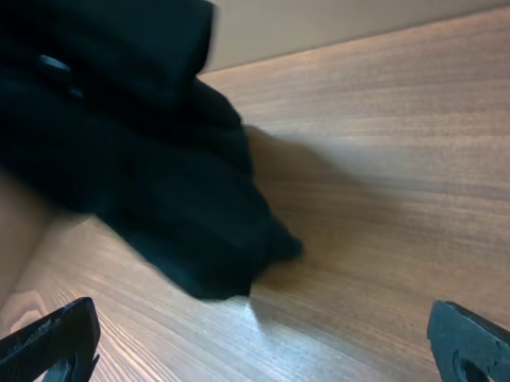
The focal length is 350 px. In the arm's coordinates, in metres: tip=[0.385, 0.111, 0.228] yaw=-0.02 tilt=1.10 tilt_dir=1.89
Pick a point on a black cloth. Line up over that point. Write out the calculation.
Black cloth: at (152, 180)
Spot straight below the gripper: (440, 375)
Offset right in the image: about -0.153 m
Offset up in the image: about 0.132 m
Image right, in the arm's axes = (cos(yaw), sin(yaw)) = (cos(-0.02), sin(-0.02)) = (1.000, -0.020)
Image up, in the arm's axes = (-sin(yaw), cos(yaw)) = (0.020, 1.000)
Move = offset right * image right + offset up * image up = -0.153 * (1.000, -0.020) + 0.132 * (0.020, 1.000) = (-0.150, 0.135) m
Target = tip + move = (0.385, 0.111) + (-0.150, 0.135) = (0.235, 0.246) m
Distance to move = sqrt((-0.150)^2 + 0.135^2) = 0.202 m
Lined up before moving (within 0.02 m)? 0.202 >= 0.02, so no
